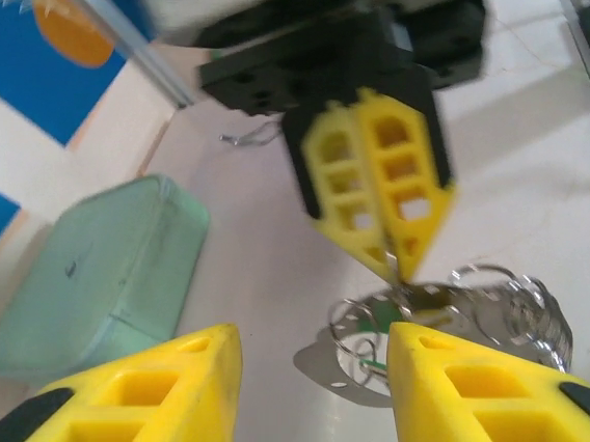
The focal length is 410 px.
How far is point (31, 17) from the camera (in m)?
0.69
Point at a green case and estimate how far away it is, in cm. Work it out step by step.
Location: (100, 297)
Endpoints: (56, 378), (171, 181)
Size in the image = sqrt((171 - 56)^2 + (378 - 181)^2) = 228 px
True size: about 24.5 cm
Distance = focal length * true size / size in the image = 410 * 24.5 / 228 = 44.1 cm
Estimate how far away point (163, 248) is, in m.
0.48
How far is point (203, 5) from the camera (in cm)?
8.5
